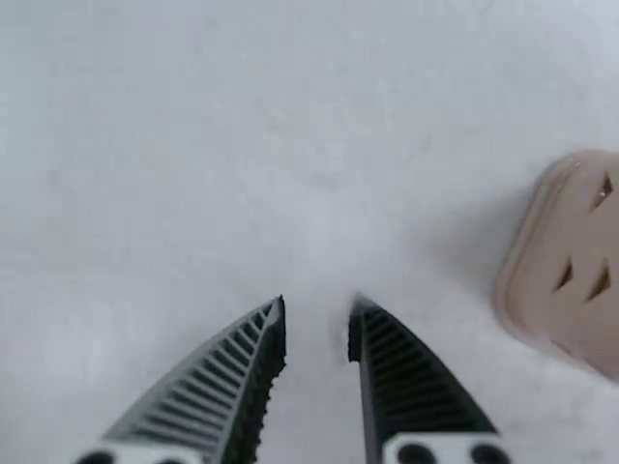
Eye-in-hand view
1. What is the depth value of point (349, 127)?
0.16 meters
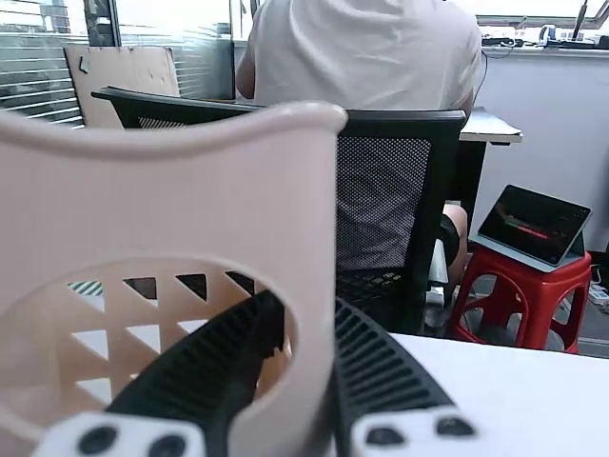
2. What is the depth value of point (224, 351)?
0.10 meters
